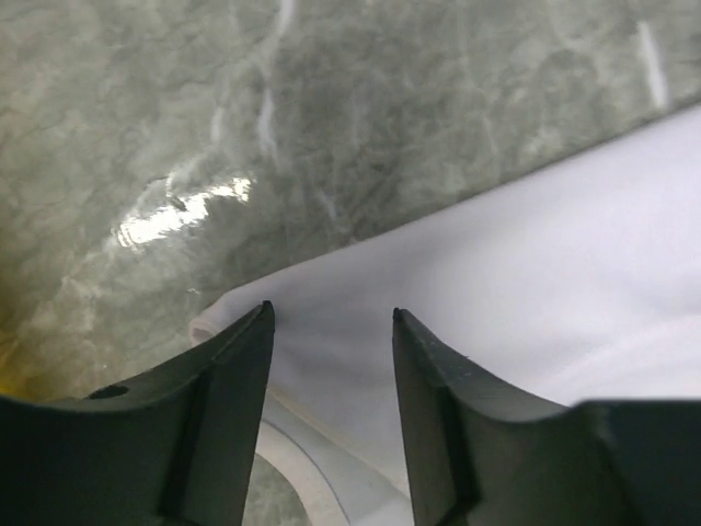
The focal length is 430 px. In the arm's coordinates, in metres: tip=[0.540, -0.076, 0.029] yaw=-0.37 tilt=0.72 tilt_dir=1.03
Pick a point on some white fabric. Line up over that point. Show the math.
White fabric: pixel (561, 278)
Going straight down, the gripper lands at: (329, 310)
Error right in the picture: about 0.090 m
Error up in the picture: about 0.010 m
Picture right, in the arm's axes = (cos(yaw), sin(yaw)) = (cos(-0.37), sin(-0.37)) = (0.932, -0.362)
Picture up, in the arm's axes = (-sin(yaw), cos(yaw)) = (0.362, 0.932)
Move = error right * picture right + error up * picture up = 0.090 * (0.932, -0.362) + 0.010 * (0.362, 0.932) = (0.087, -0.023) m
Target = tip + move = (0.540, -0.076) + (0.087, -0.023) = (0.627, -0.099) m
Length of the move = sqrt(0.087^2 + (-0.023)^2) = 0.090 m
Lined up already (within 0.02 m)? 0.090 >= 0.02, so no
